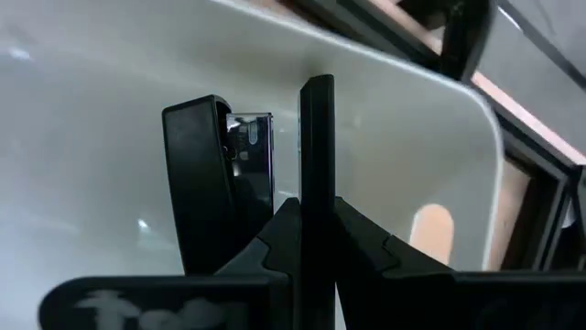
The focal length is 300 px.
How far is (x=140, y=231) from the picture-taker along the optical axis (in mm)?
137

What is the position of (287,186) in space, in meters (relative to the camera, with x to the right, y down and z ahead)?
(-0.002, 0.011, 0.159)

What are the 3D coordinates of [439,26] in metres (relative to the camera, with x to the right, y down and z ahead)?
(0.089, -0.083, 0.177)

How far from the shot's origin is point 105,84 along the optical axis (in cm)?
12.8

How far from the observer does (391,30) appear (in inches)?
6.35

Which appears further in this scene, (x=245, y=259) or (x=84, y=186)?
(x=84, y=186)

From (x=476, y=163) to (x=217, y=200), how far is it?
0.099m

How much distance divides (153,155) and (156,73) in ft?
0.121

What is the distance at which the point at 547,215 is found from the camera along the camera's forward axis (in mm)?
226

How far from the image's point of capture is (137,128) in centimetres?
13.4

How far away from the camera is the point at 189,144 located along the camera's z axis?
11.2 cm

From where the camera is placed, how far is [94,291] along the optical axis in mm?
35

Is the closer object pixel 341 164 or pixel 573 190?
pixel 341 164

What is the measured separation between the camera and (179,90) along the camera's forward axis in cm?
13.9

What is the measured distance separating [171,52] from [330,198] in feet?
0.313

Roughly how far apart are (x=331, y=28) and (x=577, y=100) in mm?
242

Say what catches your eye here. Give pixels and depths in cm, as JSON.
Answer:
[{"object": "dark stapler", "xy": [200, 183], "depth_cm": 11.2}, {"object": "white bin", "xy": [109, 109], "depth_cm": 12.9}]

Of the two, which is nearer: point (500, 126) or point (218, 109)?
point (218, 109)
